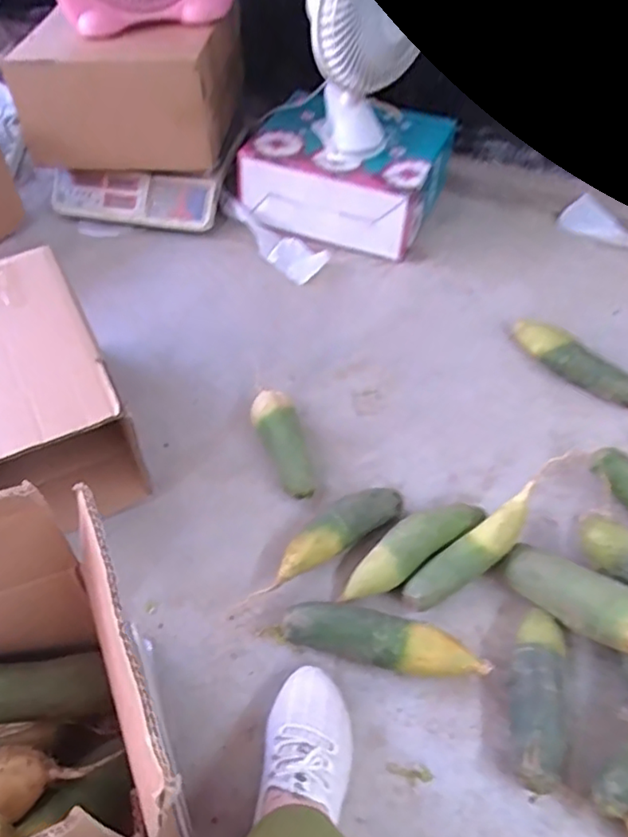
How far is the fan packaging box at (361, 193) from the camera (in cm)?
122.0
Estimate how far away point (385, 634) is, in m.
0.69
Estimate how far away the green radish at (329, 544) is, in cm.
80.1
